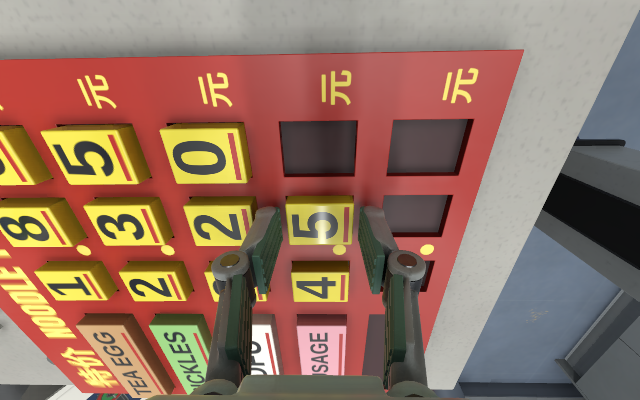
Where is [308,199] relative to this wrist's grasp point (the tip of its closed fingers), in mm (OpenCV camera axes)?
(-7, -21, 7)

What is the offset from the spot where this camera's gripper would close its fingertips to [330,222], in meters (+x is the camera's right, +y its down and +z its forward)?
(0.006, -0.007, 0.008)

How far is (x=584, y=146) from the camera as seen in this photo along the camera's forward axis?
0.713 m

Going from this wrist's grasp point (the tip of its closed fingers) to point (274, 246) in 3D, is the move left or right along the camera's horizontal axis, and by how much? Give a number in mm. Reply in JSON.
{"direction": "left", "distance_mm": 25}

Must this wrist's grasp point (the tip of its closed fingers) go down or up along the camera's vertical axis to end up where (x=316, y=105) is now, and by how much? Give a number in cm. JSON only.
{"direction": "up", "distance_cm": 6.9}

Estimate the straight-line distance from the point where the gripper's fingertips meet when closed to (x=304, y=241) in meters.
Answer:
0.018

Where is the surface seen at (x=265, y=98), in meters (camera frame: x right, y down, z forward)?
(-0.027, -0.051, 0.120)

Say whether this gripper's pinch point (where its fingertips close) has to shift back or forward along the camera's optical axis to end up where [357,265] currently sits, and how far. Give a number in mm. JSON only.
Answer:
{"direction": "forward", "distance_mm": 36}

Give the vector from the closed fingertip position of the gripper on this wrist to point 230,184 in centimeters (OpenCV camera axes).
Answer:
(-5.3, -3.0, 0.8)

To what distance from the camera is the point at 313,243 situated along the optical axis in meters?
0.150

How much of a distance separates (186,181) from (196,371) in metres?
0.198

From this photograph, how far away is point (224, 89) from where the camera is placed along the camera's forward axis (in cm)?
11.8

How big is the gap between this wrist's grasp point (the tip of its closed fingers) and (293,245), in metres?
0.036

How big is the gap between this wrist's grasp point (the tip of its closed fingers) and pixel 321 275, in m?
0.042

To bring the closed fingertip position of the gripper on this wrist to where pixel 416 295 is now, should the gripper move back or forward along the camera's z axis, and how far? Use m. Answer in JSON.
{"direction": "back", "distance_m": 0.042}

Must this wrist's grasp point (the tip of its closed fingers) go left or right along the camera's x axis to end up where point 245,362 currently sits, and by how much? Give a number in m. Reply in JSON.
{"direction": "left", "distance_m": 0.023}

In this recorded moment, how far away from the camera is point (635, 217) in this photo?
0.544 metres

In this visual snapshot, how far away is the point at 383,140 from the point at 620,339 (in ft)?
7.082

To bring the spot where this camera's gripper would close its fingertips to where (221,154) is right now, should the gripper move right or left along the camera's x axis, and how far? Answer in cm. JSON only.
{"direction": "left", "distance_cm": 5.1}

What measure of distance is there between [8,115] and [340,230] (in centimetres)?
18.9
